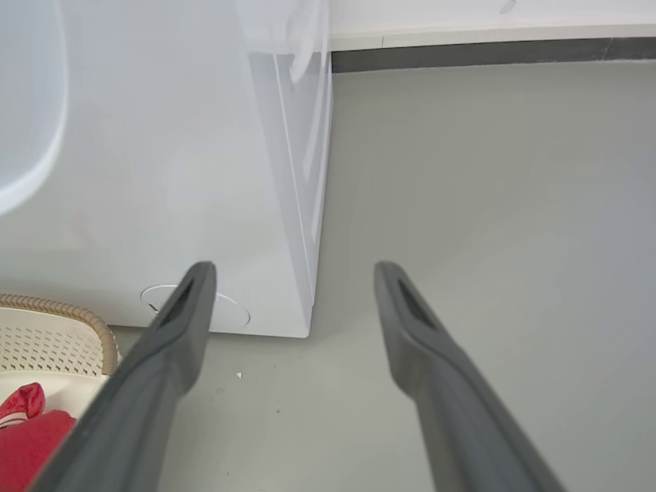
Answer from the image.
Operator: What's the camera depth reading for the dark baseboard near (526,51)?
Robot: Approximately 76.0 centimetres.
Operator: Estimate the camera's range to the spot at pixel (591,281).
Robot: It's 50.6 centimetres away.
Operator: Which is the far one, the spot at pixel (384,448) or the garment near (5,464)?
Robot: The spot at pixel (384,448).
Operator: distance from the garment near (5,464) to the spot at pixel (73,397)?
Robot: They're about 13.5 centimetres apart.
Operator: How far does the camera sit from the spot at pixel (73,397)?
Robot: It's roughly 43.5 centimetres from the lens.
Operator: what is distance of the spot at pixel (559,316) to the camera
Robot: 48.1 centimetres, roughly.
